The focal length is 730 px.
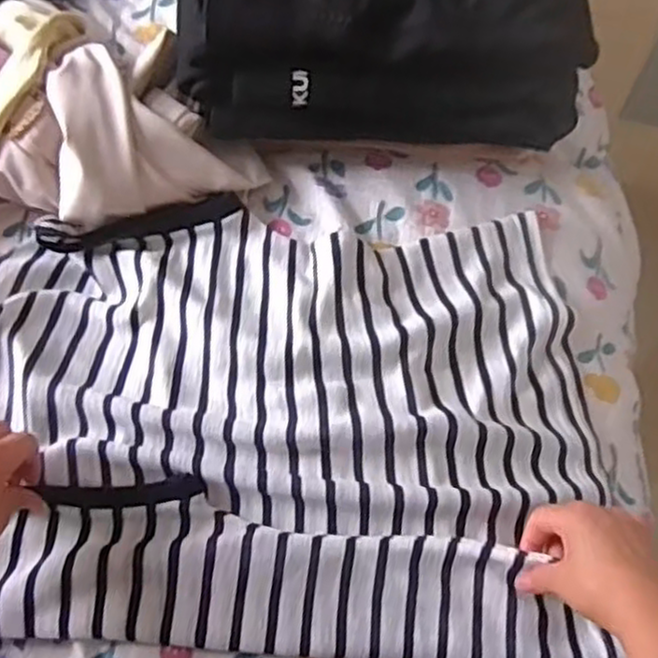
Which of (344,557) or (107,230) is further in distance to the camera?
(107,230)

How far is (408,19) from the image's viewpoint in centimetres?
59.8

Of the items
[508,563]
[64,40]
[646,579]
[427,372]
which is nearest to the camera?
[646,579]

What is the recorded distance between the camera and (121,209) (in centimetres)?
63.9

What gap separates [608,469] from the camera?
1.999 feet

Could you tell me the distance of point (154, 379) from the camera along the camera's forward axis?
0.602m

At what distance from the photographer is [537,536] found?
0.528 m

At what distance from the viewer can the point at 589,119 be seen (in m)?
0.774

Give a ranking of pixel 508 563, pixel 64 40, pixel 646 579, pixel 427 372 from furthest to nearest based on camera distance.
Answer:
pixel 64 40
pixel 427 372
pixel 508 563
pixel 646 579

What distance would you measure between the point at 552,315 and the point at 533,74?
0.619ft

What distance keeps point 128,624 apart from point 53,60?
0.478m

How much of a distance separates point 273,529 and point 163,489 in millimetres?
92

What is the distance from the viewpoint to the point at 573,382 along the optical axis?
631mm

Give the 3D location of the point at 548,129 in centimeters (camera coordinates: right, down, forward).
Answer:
(17.7, -15.9, 63.2)

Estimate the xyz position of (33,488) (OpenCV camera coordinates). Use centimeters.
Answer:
(-23.1, 12.4, 54.7)

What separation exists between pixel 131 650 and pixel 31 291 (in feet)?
1.032

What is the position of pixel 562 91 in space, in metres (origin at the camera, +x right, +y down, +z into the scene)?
(0.180, -0.182, 0.611)

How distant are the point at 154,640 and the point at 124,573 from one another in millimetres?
54

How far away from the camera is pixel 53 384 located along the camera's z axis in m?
0.581

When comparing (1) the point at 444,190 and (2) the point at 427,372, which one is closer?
(2) the point at 427,372

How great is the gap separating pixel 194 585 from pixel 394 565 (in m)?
0.151

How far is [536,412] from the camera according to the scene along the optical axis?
0.609 m

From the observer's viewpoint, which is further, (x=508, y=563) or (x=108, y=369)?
(x=108, y=369)
